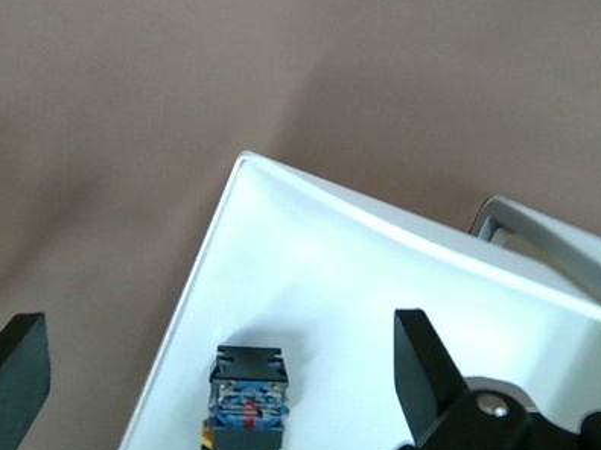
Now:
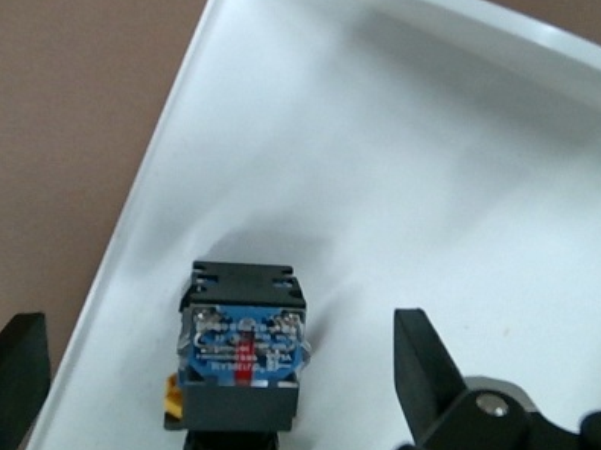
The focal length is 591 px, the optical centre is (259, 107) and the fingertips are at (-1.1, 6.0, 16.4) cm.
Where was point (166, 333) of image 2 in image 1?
[200, 391]
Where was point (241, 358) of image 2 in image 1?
[247, 412]
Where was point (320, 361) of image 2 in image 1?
[298, 410]
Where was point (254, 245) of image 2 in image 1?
[257, 335]
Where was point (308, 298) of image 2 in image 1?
[290, 373]
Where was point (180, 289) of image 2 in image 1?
[209, 364]
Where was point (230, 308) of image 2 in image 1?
[240, 382]
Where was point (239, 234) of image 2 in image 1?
[247, 328]
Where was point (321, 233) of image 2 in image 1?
[300, 327]
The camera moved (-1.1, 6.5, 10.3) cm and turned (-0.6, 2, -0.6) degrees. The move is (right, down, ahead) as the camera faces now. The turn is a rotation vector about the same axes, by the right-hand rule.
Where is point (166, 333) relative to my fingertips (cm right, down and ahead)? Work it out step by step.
In image 1: (200, 391)
Lens distortion: small
Without the rotation = (200, 391) rotated by (0.6, -2, 0.6) degrees = (176, 384)
Disparity in y = 384 - 333 = 51 px
Pixels from centre = 384 - 107 = 277 px
Depth = (focal length * move down - pixels from centre * move ahead) / disparity = (591 * 6.5 - 277 * 10.3) / 51 = (3841.5 - 2853.1) / 51 = 988.4 / 51 = 19.4 cm
Right of the camera = (x - centre x) * depth / focal length = (166 - 259) * 19.4 / 591 = -3.1 cm
Down from the camera = (y - centre y) * depth / focal length = (333 - 107) * 19.4 / 591 = 7.4 cm
Offset = (right, down, depth) - fingertips = (-3.1, 7.4, 19.4) - (-1.1, 6.0, 16.4) = (-2.0, 1.4, 3.0) cm
Is that point where the fingertips would close? no
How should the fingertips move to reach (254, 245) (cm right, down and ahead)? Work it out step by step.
In image 1: (257, 335)
Lens distortion: small
Without the rotation = (257, 335) rotated by (0.6, -2, 0.6) degrees = (234, 328)
Disparity in y = 328 - 245 = 83 px
Pixels from centre = 328 - 107 = 221 px
Depth = (focal length * move down - pixels from centre * move ahead) / disparity = (591 * 6.5 - 221 * 10.3) / 83 = (3841.5 - 2276.3) / 83 = 1565.2 / 83 = 18.9 cm
Right of the camera = (x - centre x) * depth / focal length = (254 - 259) * 18.9 / 591 = -0.2 cm
Down from the camera = (y - centre y) * depth / focal length = (245 - 107) * 18.9 / 591 = 4.4 cm
Offset = (right, down, depth) - fingertips = (-0.2, 4.4, 18.9) - (-1.1, 6.0, 16.4) = (0.9, -1.6, 2.5) cm
Is that point where the fingertips would close? no
